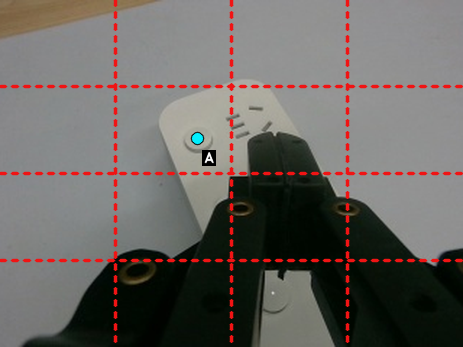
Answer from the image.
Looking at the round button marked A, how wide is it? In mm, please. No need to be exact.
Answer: About 15 millimeters.
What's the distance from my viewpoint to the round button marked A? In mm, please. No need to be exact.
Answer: About 166 millimeters.
